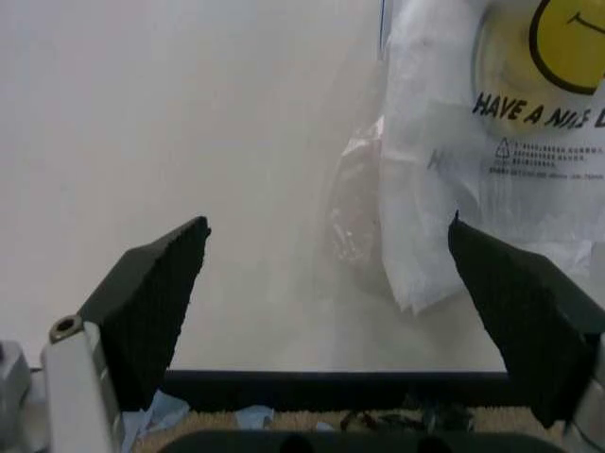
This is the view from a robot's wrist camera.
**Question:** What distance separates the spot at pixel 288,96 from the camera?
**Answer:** 31.5 centimeters

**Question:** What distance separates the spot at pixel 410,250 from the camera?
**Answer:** 27.2 centimeters

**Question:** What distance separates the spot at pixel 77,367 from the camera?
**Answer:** 6.2 centimeters

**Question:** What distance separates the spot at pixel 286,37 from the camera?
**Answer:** 29.9 centimeters

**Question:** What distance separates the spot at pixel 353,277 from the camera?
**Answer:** 38.3 centimeters

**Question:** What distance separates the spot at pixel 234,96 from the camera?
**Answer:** 30.7 centimeters

